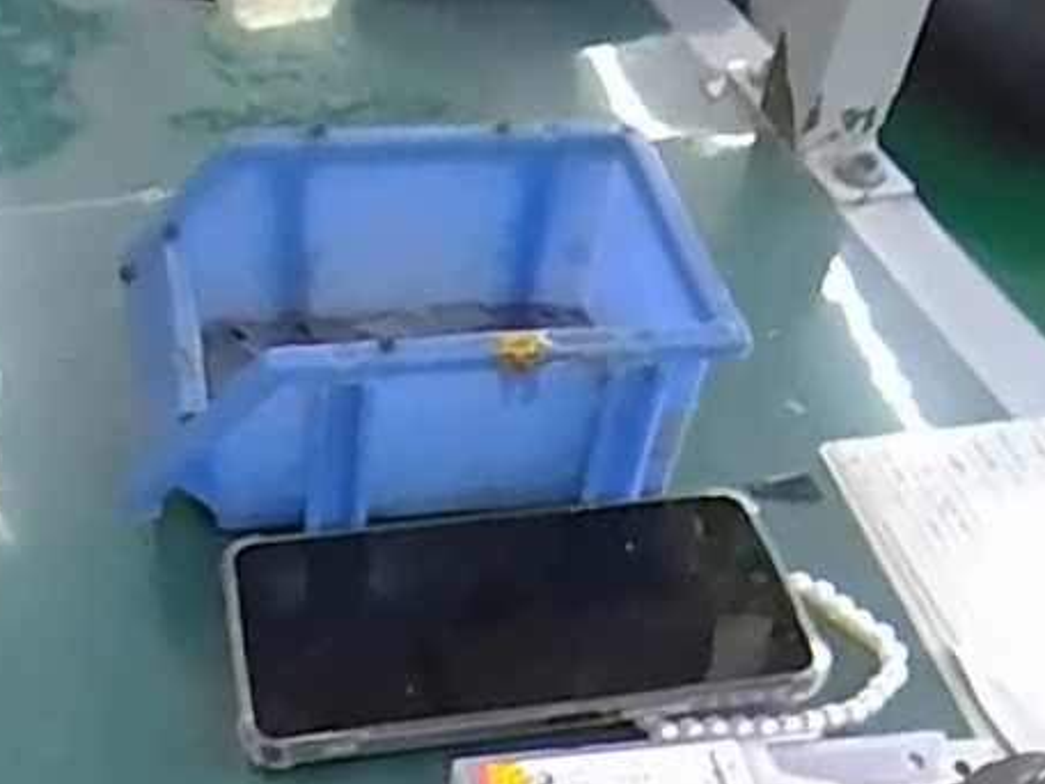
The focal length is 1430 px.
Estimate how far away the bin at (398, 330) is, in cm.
45.6
